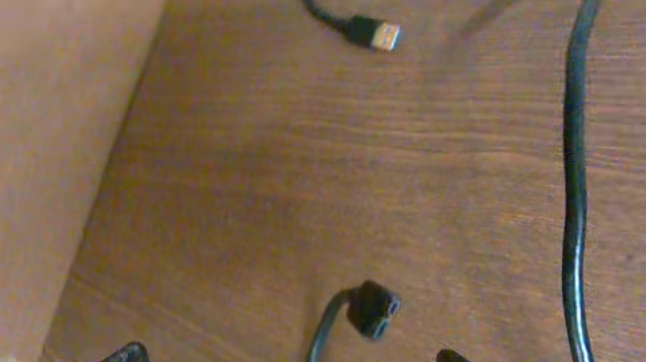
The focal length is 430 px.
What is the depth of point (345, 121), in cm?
24.3
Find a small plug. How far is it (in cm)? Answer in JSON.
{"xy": [373, 302], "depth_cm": 20.4}
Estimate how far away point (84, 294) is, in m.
0.285
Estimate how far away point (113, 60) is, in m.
0.308
